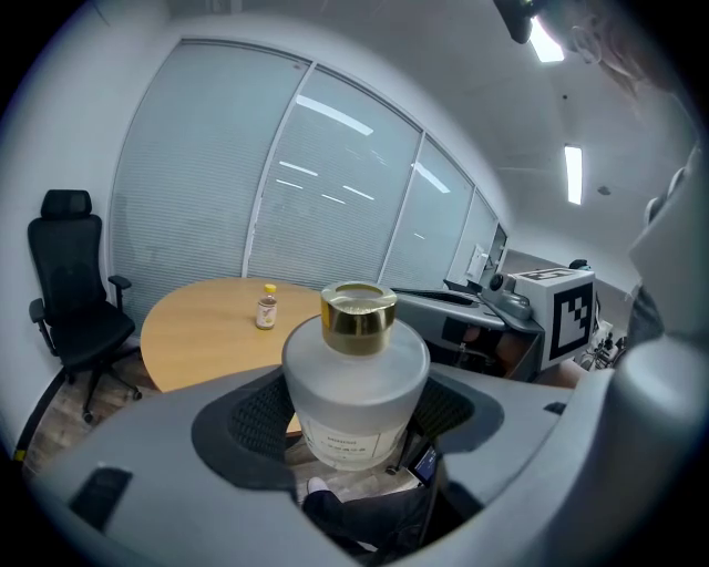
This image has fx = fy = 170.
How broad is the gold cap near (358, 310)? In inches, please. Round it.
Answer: around 1 inch
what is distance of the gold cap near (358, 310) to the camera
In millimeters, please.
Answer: around 50 millimeters
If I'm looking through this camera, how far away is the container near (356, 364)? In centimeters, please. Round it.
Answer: around 6 centimeters
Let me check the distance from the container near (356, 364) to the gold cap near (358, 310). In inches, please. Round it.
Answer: around 1 inch
